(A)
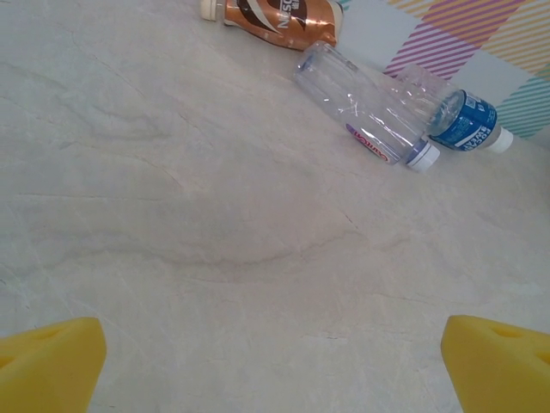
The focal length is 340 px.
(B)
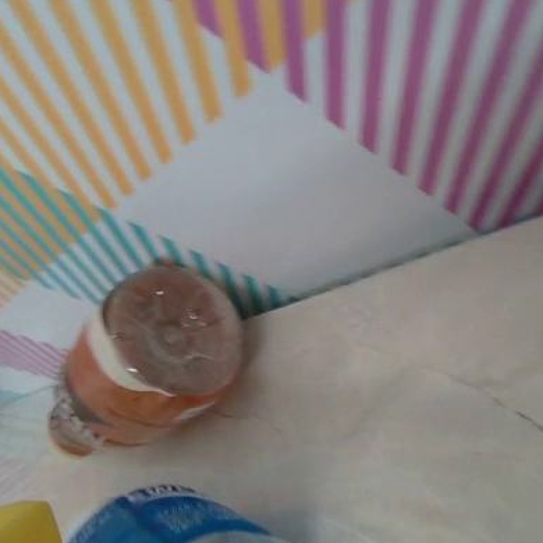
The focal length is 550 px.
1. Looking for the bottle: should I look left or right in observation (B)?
Left
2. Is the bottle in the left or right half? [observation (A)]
Right
